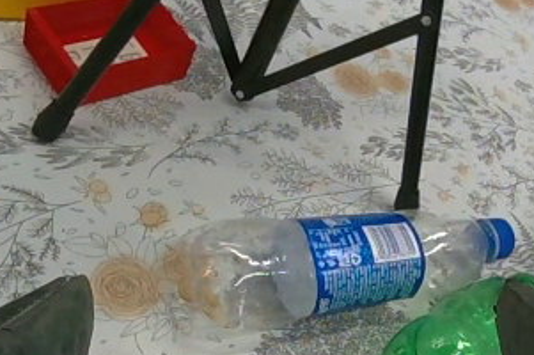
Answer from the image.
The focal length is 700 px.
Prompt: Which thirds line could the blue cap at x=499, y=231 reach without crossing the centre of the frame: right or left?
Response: right

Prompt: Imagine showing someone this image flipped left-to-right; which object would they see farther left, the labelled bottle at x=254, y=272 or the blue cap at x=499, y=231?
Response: the blue cap

